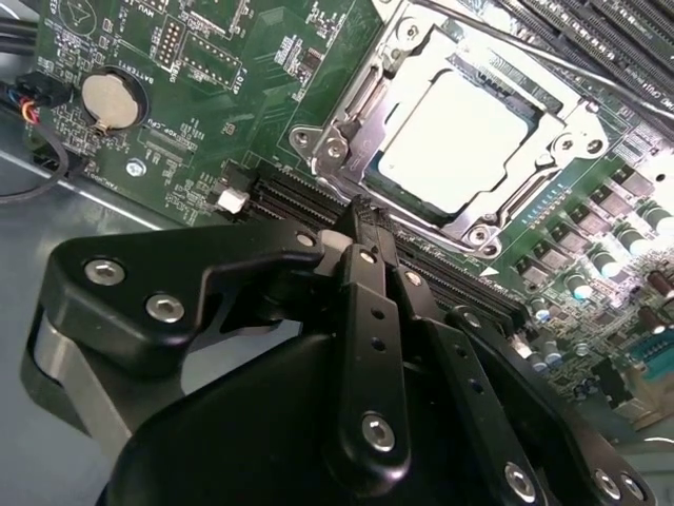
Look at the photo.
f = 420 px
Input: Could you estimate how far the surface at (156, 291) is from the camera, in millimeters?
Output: About 72 millimeters.
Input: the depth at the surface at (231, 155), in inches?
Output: About 6.5 inches.
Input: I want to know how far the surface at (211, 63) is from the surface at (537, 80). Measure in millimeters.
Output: About 112 millimeters.
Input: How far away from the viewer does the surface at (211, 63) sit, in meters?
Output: About 0.145 meters.
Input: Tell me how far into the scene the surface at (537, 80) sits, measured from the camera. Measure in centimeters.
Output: About 14.0 centimeters.
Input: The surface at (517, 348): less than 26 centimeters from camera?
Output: Yep.
